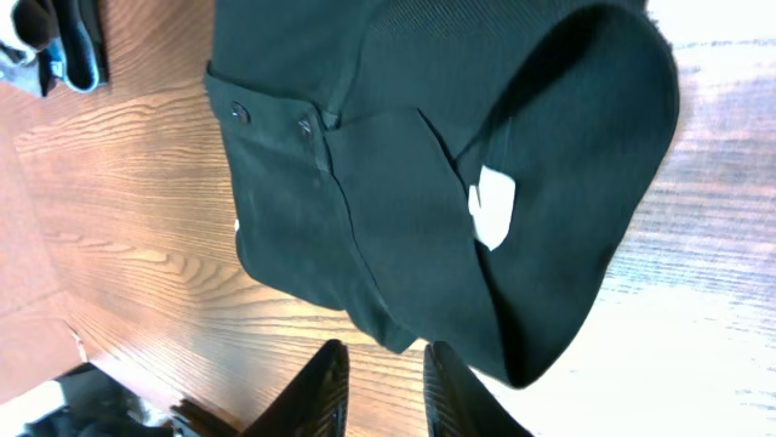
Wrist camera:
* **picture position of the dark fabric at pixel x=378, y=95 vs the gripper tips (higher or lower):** Higher.
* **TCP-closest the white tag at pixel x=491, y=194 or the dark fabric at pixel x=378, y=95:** The white tag.
